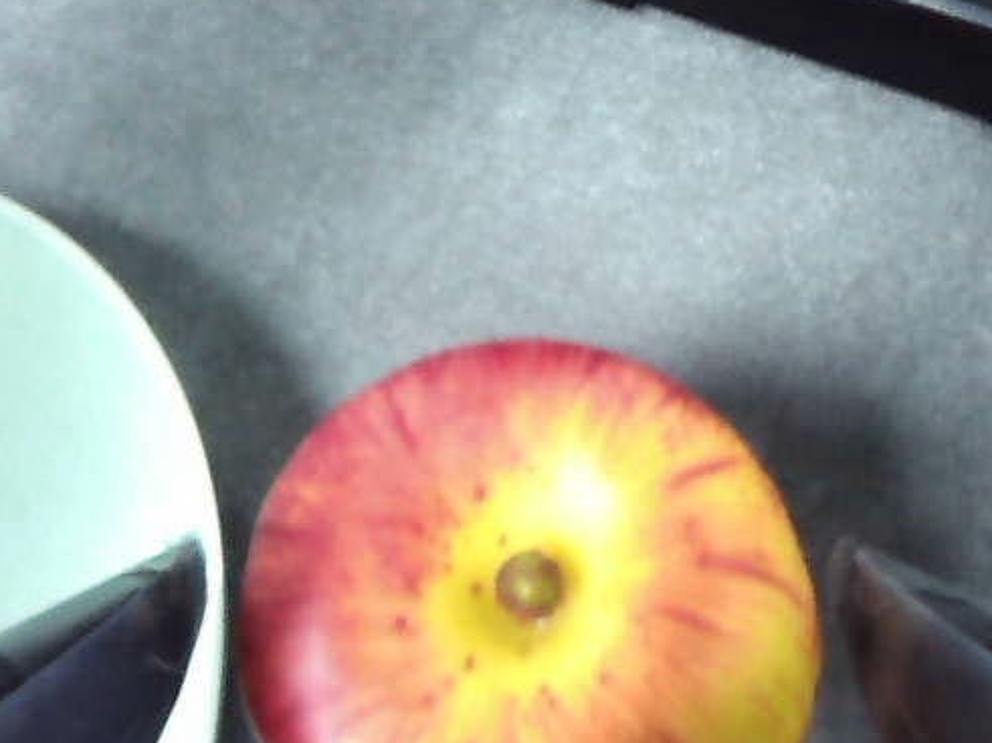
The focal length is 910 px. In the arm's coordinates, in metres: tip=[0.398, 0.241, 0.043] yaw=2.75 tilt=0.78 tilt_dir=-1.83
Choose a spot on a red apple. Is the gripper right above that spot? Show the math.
Red apple: at (671, 513)
Where the gripper would land: (524, 566)
Gap right in the image: about 0.020 m
Gap up in the image: about -0.003 m
Image right, in the arm's axes = (cos(yaw), sin(yaw)) = (cos(2.75), sin(2.75)) = (-0.924, 0.382)
Image up, in the arm's axes = (-sin(yaw), cos(yaw)) = (-0.382, -0.924)
Move = gap right * image right + gap up * image up = 0.020 * (-0.924, 0.382) + (-0.003) * (-0.382, -0.924) = (-0.017, 0.010) m
Goal = tip + move = (0.398, 0.241) + (-0.017, 0.010) = (0.381, 0.251) m
Length of the move = sqrt((-0.017)^2 + 0.010^2) = 0.01972 m
Lined up (within 0.02 m)? 0.01972 < 0.02, so yes
